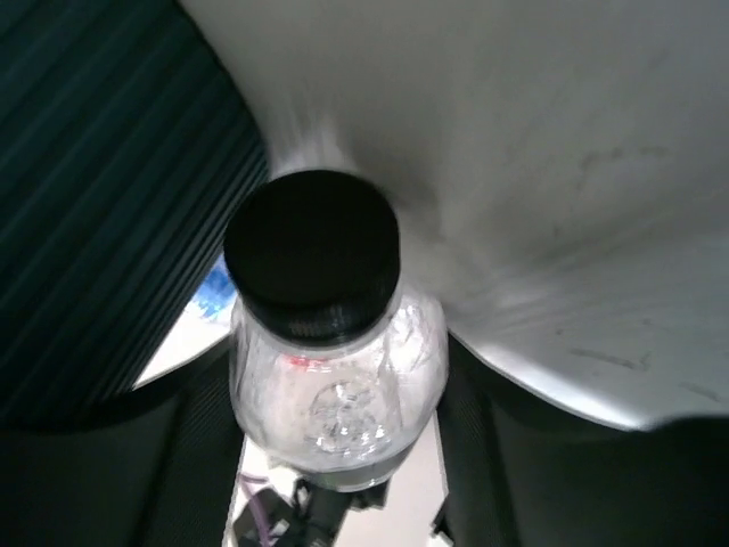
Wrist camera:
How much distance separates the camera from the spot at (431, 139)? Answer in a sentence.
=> Measured from the camera, the spot at (431, 139) is 0.062 metres away.
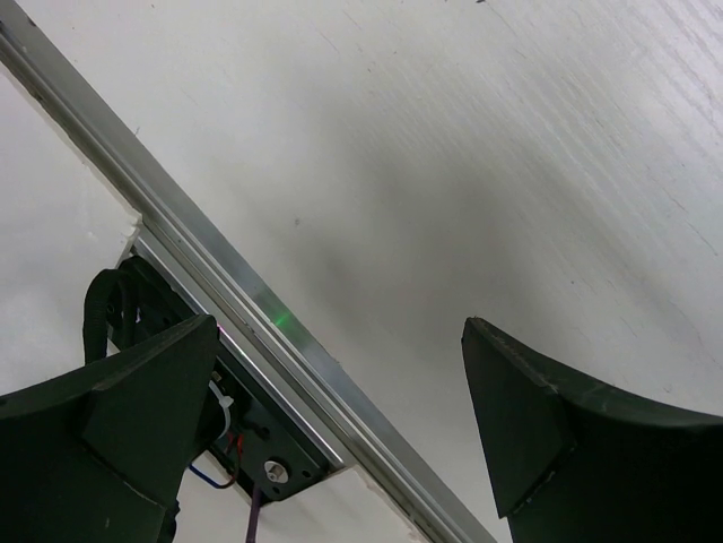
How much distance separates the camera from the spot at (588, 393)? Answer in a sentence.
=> Measured from the camera, the spot at (588, 393) is 0.082 metres away.
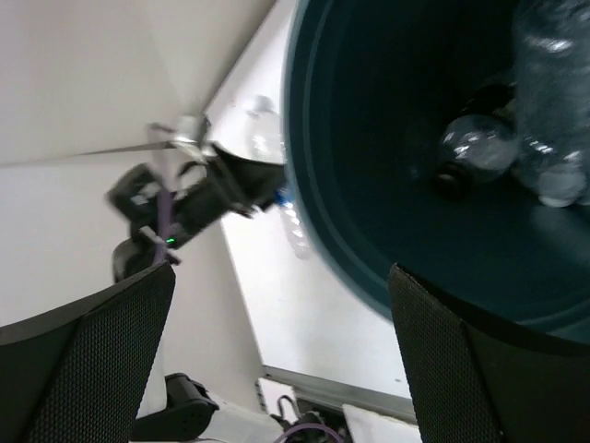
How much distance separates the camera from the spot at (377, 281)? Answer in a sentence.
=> Measured from the camera, the spot at (377, 281) is 0.237 metres away.
